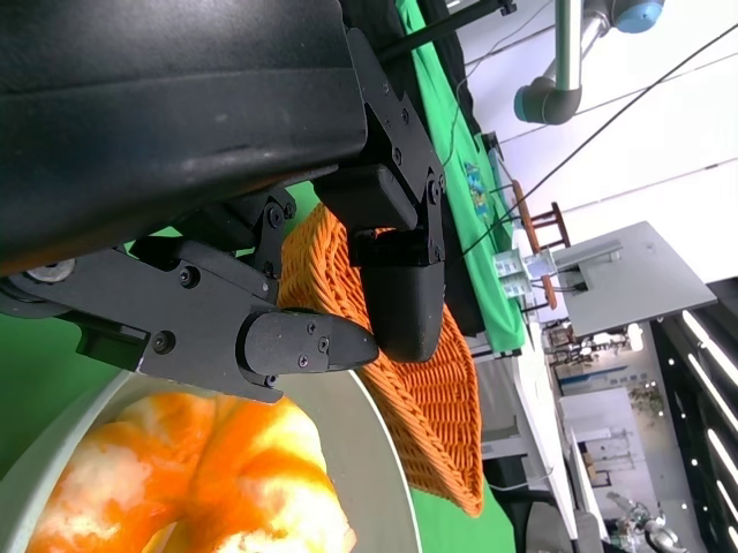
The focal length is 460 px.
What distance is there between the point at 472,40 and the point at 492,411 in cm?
131.5

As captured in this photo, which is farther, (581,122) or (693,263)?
(693,263)

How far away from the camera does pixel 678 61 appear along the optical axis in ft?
5.408

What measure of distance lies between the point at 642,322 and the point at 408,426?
3.840ft

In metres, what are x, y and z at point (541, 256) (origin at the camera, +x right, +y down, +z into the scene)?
(0.357, -0.046, 0.979)

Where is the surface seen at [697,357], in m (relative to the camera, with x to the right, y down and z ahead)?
(3.118, 0.781, 4.345)

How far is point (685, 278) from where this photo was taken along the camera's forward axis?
127.2 centimetres

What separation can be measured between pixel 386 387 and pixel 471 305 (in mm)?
718

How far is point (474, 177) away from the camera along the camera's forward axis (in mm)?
1008

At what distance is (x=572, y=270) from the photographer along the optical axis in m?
1.548

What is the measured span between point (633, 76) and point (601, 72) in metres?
0.123

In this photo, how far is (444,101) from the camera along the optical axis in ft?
2.994

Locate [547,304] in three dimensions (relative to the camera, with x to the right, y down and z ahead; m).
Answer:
(0.413, 0.066, 1.095)

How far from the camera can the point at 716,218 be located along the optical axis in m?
1.996

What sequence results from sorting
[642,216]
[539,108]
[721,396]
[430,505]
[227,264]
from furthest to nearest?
[721,396], [642,216], [539,108], [430,505], [227,264]

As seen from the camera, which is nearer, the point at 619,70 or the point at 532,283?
the point at 532,283

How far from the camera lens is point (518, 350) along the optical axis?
3.358 ft

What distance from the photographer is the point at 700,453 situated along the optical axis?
429.4 centimetres

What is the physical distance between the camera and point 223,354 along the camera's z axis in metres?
0.091

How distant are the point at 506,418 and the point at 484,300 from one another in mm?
426

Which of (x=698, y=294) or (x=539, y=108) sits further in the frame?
(x=539, y=108)

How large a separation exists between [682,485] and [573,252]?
4466 millimetres

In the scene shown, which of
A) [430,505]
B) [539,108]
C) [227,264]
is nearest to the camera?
[227,264]
